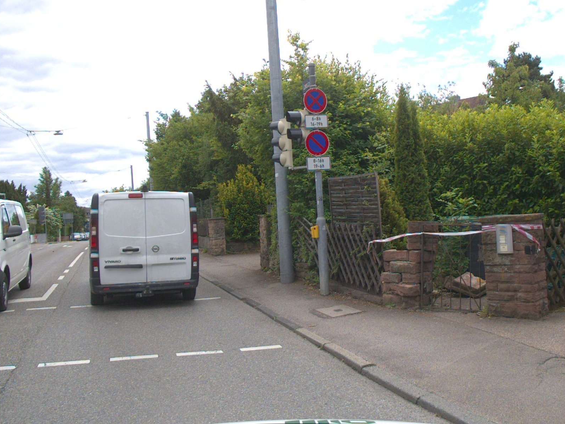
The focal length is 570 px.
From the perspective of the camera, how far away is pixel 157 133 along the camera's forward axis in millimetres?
34231

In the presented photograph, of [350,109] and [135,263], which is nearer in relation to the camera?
[135,263]

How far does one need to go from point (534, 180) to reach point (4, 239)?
953 centimetres

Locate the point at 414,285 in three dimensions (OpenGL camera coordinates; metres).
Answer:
(1.82, -0.97, -7.84)

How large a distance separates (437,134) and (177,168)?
1794 centimetres

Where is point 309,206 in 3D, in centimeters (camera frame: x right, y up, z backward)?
(57, 10, -1189)

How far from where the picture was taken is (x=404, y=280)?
8.05 metres

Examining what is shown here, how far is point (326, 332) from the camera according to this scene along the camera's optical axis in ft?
23.2

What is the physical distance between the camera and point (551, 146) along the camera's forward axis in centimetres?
1047

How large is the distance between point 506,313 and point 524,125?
195 inches

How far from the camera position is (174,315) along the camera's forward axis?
8.99 meters

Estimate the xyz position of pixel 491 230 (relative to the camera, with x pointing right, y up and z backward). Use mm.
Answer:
(2612, -226, -7057)

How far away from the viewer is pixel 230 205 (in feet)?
68.6

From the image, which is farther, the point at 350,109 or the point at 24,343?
the point at 350,109

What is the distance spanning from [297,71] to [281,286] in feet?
14.6

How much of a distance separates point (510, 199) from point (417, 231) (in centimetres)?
481

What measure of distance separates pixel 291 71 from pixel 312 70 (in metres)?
0.96

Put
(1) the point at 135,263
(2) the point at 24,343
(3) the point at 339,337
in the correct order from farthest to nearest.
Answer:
(1) the point at 135,263 → (2) the point at 24,343 → (3) the point at 339,337

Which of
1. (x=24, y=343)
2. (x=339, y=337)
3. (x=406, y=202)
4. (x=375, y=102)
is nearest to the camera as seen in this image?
(x=339, y=337)

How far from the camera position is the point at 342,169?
443 inches

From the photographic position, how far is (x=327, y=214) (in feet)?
36.5

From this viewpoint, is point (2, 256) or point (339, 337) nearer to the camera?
point (339, 337)

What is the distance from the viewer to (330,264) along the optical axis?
1012 centimetres
